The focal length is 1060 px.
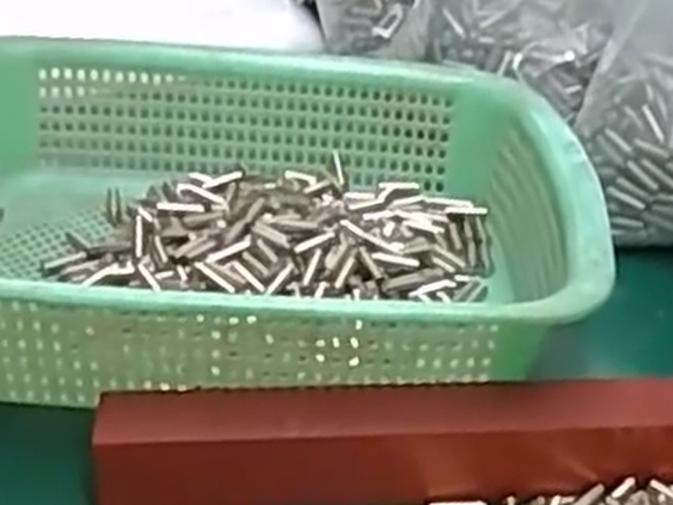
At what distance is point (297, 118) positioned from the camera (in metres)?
0.553

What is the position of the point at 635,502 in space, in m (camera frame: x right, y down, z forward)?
(0.106, 0.089, 0.373)

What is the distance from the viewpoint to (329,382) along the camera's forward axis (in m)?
0.390

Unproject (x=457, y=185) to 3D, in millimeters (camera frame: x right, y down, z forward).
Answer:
(64, -35, 556)

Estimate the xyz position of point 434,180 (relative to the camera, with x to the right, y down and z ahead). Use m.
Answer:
(0.052, -0.038, 0.558)

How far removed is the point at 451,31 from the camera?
0.570 m

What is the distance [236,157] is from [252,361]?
0.195 meters

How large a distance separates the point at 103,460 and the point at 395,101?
0.256 metres

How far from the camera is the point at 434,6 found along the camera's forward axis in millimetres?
585

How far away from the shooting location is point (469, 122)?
0.543m

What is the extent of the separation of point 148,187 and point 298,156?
7.9 centimetres

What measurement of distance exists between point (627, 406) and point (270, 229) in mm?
180

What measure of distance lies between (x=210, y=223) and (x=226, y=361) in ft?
0.384

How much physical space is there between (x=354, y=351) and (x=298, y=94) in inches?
8.08

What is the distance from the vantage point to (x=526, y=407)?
38.7 centimetres

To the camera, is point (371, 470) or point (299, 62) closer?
point (371, 470)

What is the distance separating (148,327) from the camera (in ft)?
1.242

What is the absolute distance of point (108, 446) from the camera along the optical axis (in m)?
0.363

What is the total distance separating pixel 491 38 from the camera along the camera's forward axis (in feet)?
1.864

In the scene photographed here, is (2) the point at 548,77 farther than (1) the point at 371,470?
Yes
